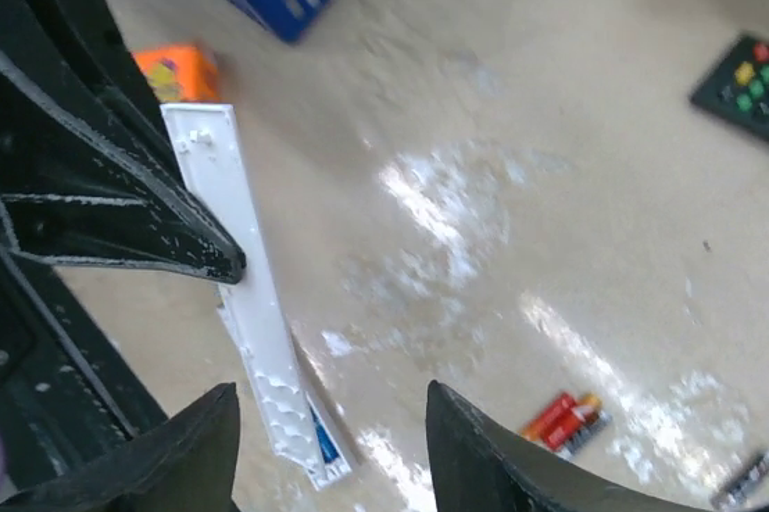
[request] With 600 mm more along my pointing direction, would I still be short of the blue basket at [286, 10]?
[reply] nope
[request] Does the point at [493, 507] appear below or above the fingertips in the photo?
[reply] below
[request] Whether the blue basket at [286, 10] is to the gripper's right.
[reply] nope
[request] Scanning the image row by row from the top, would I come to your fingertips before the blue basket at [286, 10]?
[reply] nope
